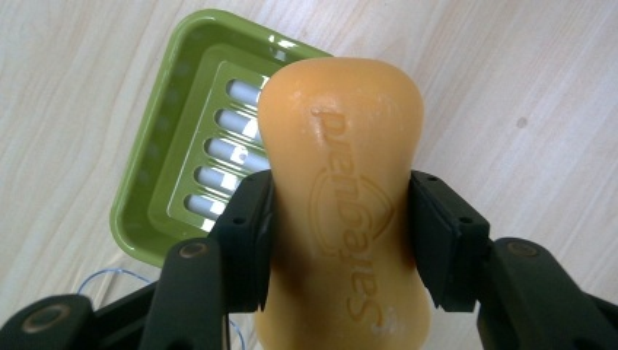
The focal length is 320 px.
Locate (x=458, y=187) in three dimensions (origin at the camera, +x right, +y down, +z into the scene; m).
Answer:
(0.091, 0.007, 0.192)

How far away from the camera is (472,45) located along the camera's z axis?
0.598 ft

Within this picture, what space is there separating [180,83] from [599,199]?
25.4 centimetres

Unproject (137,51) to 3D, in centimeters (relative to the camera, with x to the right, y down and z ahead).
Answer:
(-10.0, -7.2, 18.3)

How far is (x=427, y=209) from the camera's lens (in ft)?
0.27

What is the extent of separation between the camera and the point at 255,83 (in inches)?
7.03

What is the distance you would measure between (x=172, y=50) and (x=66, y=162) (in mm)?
105

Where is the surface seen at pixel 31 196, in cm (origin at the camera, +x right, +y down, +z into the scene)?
(-16.9, 1.3, 19.1)

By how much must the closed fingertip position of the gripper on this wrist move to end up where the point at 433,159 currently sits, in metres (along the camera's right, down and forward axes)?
(0.065, -0.017, 0.077)

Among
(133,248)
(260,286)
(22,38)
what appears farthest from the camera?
(22,38)

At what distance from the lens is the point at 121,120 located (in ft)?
0.61

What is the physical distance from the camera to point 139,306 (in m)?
0.07

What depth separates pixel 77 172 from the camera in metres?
0.19

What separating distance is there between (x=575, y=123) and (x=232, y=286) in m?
0.22

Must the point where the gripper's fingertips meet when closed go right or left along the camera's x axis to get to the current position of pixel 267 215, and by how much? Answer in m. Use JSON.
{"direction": "left", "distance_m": 0.020}

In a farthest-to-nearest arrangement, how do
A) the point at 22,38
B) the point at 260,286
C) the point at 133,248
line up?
the point at 22,38, the point at 133,248, the point at 260,286

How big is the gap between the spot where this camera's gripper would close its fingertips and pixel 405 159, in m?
0.03

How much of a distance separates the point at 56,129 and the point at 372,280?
205mm

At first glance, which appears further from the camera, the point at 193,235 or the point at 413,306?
the point at 193,235

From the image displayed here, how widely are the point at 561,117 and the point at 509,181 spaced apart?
0.159ft

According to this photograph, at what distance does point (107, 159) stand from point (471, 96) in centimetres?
22.1

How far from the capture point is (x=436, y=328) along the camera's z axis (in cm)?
20.3

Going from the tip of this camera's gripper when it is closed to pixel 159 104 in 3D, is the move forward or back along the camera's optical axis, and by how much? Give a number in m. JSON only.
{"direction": "forward", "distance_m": 0.039}

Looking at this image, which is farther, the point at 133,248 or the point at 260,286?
the point at 133,248

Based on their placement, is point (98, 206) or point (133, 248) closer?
point (133, 248)

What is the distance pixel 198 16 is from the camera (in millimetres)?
148

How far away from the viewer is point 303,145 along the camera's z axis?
81mm
